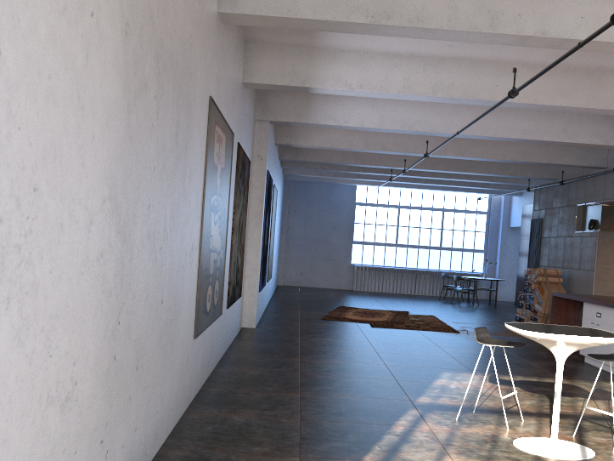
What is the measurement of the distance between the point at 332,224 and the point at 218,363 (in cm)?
1706

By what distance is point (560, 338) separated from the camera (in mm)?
5485

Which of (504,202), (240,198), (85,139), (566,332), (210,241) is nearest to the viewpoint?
(85,139)

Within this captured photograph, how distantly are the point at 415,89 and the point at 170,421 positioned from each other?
5783 mm

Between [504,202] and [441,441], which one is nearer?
[441,441]

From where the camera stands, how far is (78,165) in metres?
2.91

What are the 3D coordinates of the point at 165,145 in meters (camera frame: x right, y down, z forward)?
(-0.87, -0.52, 4.66)

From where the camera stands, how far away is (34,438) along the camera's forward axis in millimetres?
2569

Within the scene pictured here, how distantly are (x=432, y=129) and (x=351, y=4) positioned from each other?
239 inches

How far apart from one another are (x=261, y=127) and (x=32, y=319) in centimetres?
1037

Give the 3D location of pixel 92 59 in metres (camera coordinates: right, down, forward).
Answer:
(-0.85, -0.67, 3.01)

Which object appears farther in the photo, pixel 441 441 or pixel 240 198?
pixel 240 198

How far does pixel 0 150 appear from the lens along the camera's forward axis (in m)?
2.16

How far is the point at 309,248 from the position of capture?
25.6m

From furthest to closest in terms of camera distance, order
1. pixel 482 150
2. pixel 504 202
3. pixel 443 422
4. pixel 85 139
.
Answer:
pixel 504 202 > pixel 482 150 > pixel 443 422 > pixel 85 139

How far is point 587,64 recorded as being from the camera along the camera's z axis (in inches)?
375

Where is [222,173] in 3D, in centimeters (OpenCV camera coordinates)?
(-89, -59, 791)

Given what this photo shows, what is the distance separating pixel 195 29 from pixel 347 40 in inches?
156

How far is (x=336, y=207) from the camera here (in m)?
25.7

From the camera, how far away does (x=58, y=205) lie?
269 centimetres

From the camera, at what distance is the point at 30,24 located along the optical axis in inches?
92.2

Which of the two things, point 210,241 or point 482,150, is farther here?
point 482,150

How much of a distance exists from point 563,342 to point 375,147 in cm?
1025
